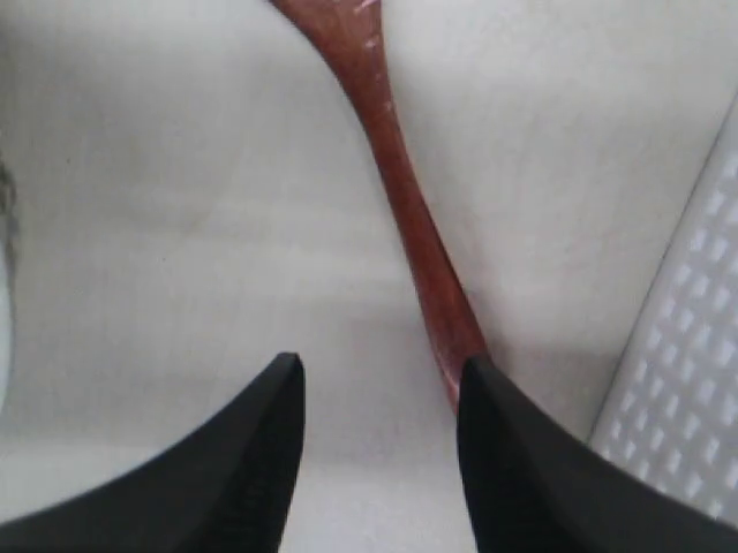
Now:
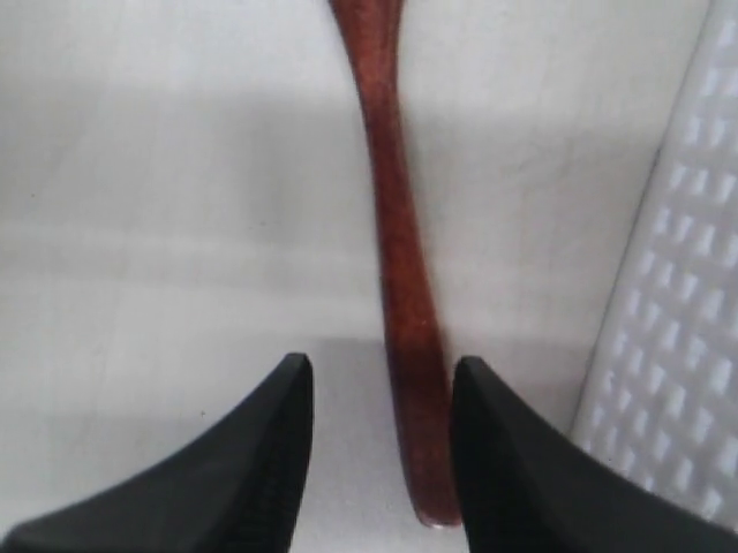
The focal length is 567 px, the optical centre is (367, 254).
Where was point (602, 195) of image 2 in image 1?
[626, 269]
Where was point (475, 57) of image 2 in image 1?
[537, 160]
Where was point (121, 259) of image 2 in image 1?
[236, 307]
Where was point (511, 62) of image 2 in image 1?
[565, 166]
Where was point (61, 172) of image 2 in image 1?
[195, 237]
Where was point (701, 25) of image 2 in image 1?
[717, 144]
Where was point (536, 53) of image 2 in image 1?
[586, 160]
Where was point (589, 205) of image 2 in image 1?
[616, 276]
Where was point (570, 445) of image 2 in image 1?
on the gripper
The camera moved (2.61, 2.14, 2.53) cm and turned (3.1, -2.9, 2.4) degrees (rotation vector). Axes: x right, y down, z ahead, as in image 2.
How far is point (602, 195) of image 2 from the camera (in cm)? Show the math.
Same point in image 1: (626, 269)
Lens distortion: small
Without the rotation = (626, 269) rotated by (-3.1, 2.9, -2.4) degrees = (663, 289)
Shift in y = 289 - 195 = 94 px
Pixels from centre = 289 - 254 = 35 px
Depth = (focal length * move down - pixels from centre * move ahead) / shift = (567 * 2.14 - 35 * 2.53) / 94 = (1213.38 - 88.55) / 94 = 1124.83 / 94 = 12.0 cm
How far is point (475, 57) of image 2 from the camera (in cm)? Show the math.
Same point in image 1: (537, 160)
Lens distortion: small
Without the rotation = (537, 160) rotated by (-3.1, 2.9, -2.4) degrees = (564, 182)
Shift in y = 182 - 57 = 125 px
Pixels from centre = 182 - 254 = -72 px
Depth = (focal length * move down - pixels from centre * move ahead) / shift = (567 * 2.14 - (-72) * 2.53) / 125 = (1213.38 - (-182.16)) / 125 = 1395.54 / 125 = 11.2 cm
